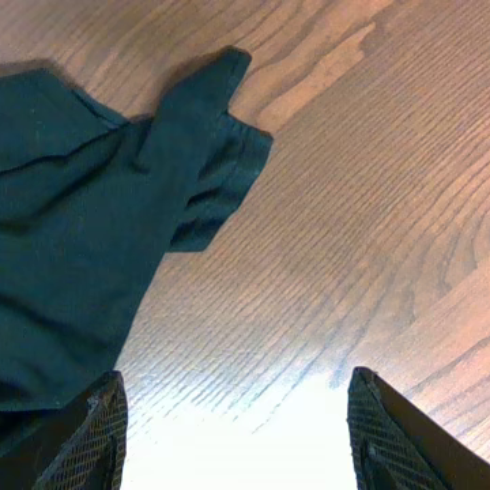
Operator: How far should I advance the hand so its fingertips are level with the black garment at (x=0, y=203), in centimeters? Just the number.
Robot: 22.3
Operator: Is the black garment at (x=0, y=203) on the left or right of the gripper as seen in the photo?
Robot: left
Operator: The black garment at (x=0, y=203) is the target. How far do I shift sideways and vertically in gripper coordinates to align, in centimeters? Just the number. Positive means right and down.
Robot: [-16.8, 3.3]
